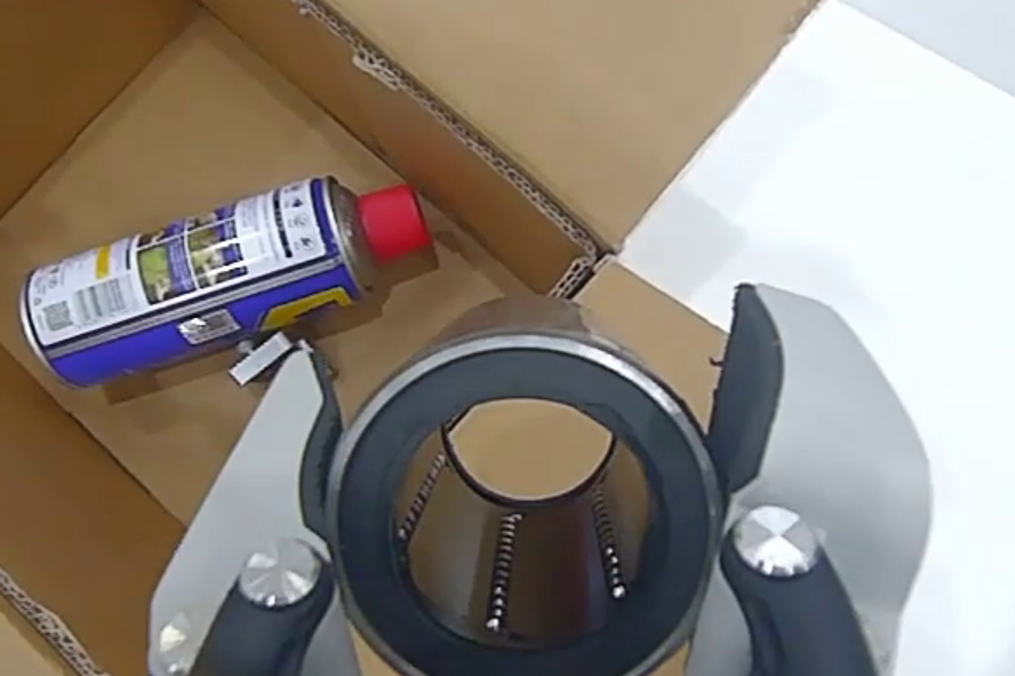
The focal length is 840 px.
The estimated width of the hollow metal cylinder at 464,553 is 5 centimetres.
From the red cap at 395,228 to the hollow metal cylinder at 464,553 it is 31 centimetres.
Relative to the camera, the red cap at 395,228 sits at a depth of 40 centimetres.
The range from the camera to the hollow metal cylinder at 464,553 is 12 centimetres.
